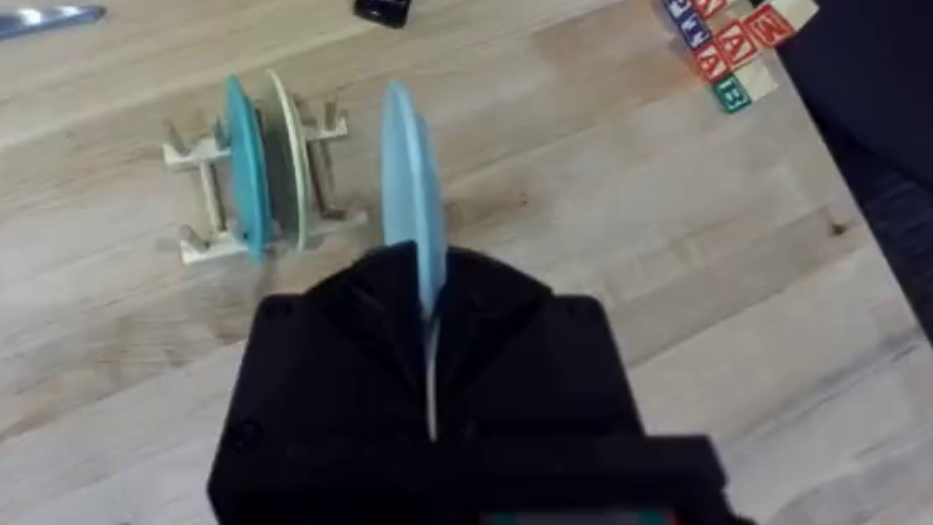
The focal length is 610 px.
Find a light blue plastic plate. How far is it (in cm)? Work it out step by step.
Pixel: (245, 140)
Endpoints: (238, 82), (257, 260)
Apparent size = √((257 − 238)² + (260 − 82)²) = 179 px
True size ≈ 10.1 cm
Distance = focal length × true size ÷ apparent size = 610 × 10.1 ÷ 179 = 34.4 cm
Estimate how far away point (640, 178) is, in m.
0.49
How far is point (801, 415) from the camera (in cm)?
47.9
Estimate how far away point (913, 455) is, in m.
0.49
